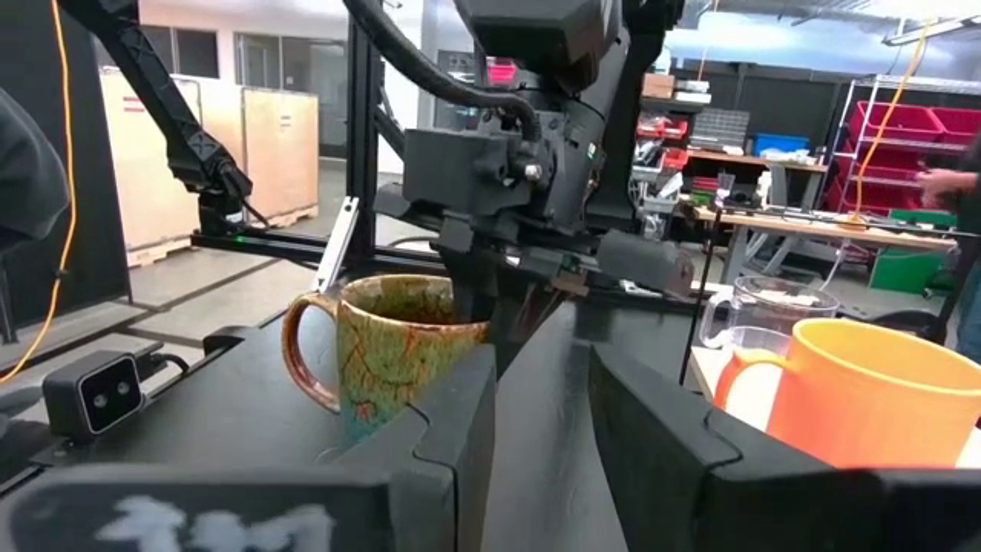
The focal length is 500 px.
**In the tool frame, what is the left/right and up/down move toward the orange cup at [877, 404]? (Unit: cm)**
right 17.5 cm / down 8.5 cm

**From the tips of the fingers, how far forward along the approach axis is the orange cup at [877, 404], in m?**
0.104 m

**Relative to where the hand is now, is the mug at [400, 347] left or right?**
left

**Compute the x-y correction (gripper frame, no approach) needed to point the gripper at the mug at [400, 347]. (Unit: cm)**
left 5.9 cm / down 7.0 cm

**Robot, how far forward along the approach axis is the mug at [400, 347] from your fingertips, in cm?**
13.2 cm

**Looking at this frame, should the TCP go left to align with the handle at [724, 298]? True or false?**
false

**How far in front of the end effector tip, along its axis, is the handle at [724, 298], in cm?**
25.0 cm

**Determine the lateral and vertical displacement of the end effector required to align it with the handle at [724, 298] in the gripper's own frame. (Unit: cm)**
right 16.4 cm / down 9.2 cm

